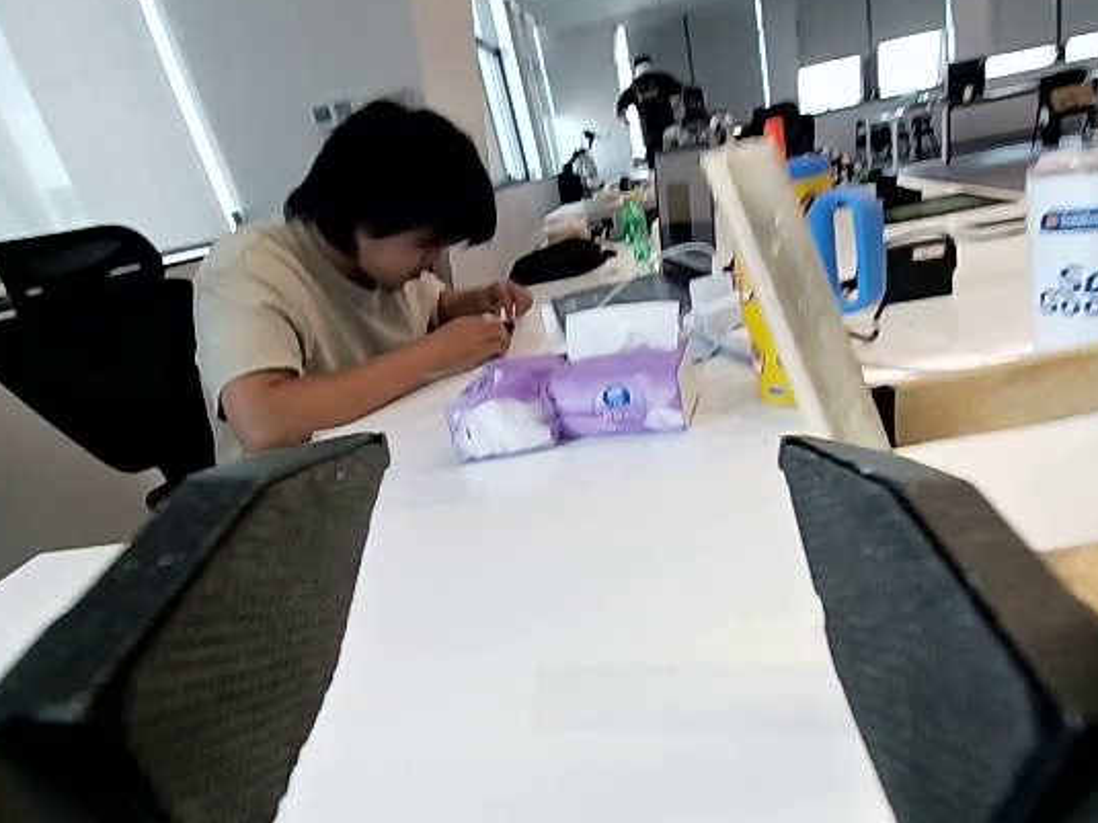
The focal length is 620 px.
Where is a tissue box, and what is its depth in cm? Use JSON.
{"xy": [635, 390], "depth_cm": 54.3}
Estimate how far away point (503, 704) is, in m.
0.30
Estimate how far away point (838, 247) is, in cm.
49.0
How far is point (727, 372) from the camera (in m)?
0.67
